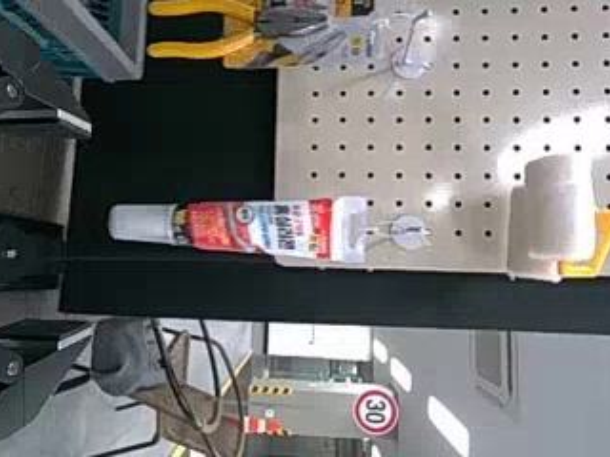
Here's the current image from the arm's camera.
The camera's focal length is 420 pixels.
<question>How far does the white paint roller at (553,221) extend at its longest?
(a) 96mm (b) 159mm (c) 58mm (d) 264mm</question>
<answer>(a)</answer>
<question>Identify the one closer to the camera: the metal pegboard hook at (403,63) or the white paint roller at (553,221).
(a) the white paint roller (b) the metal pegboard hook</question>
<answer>(a)</answer>
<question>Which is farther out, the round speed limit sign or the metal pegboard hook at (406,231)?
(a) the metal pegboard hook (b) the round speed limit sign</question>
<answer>(b)</answer>
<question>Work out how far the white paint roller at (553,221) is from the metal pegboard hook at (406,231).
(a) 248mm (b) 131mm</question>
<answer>(b)</answer>
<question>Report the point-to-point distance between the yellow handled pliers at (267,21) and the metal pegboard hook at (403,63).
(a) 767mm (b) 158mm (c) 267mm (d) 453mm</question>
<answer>(b)</answer>
